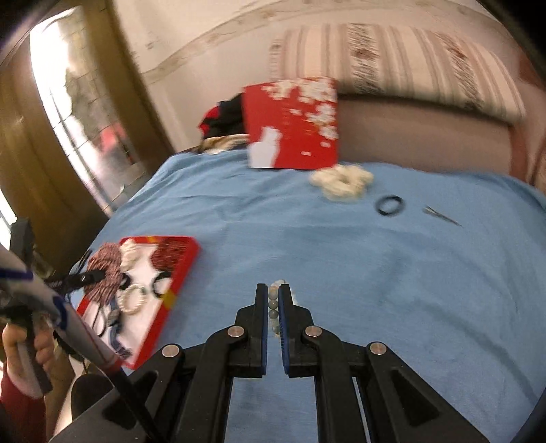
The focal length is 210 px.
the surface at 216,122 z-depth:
0.78 meters
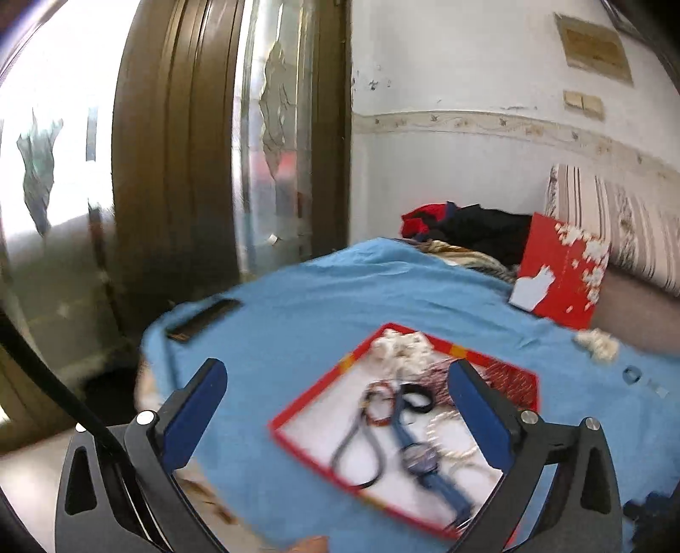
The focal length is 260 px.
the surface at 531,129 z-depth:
0.63 meters
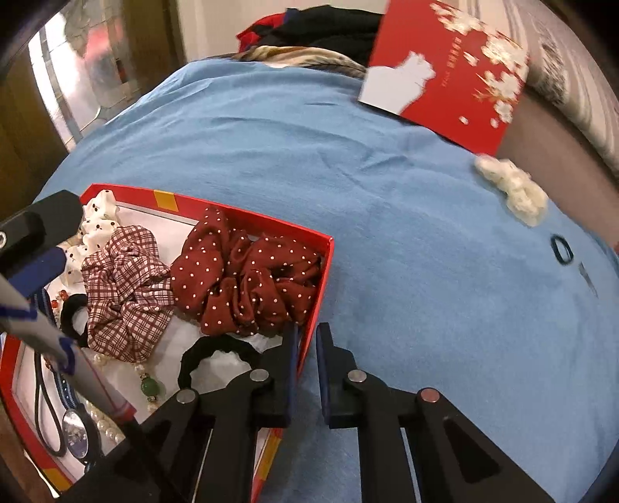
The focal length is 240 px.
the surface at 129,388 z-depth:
0.10 meters
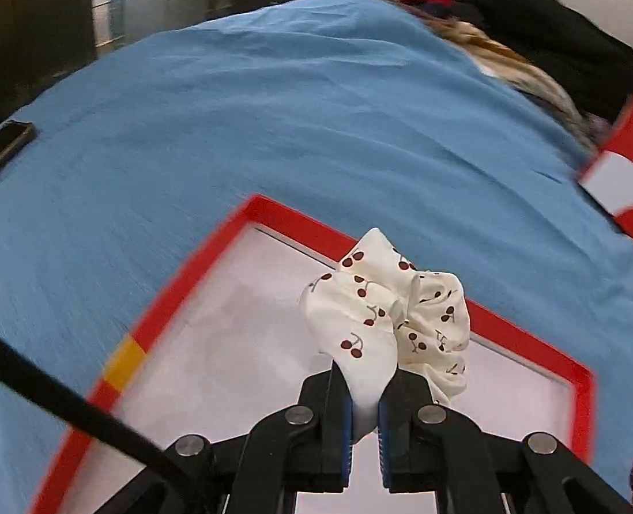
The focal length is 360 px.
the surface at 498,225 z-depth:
0.28 meters
